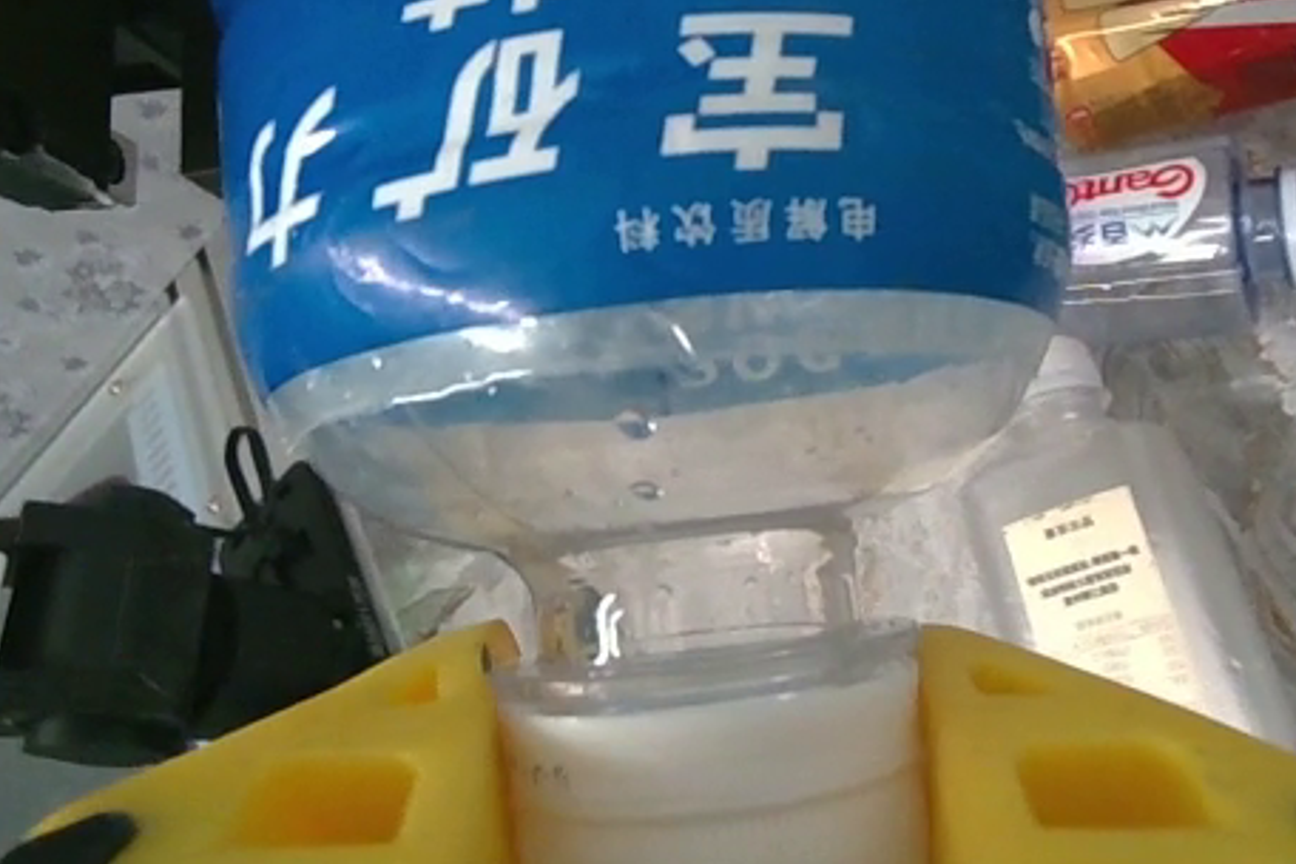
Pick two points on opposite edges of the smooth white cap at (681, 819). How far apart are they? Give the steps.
Real span ≈ 2.9 cm
Endpoints: (511, 831), (925, 803)
Span in pixels = √((925 - 511)² + (831 - 803)²) = 415 px
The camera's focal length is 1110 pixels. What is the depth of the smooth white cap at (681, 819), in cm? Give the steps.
Distance from the camera = focal length · real span / span in pixels = 1110 · 2.9 / 415 = 7.8 cm
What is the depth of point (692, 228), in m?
0.065
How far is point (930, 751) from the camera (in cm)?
7.8
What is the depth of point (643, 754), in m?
0.072
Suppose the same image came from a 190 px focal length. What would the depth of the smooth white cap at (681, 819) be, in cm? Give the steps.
Distance from the camera = focal length · real span / span in pixels = 190 · 2.9 / 415 = 1.3 cm
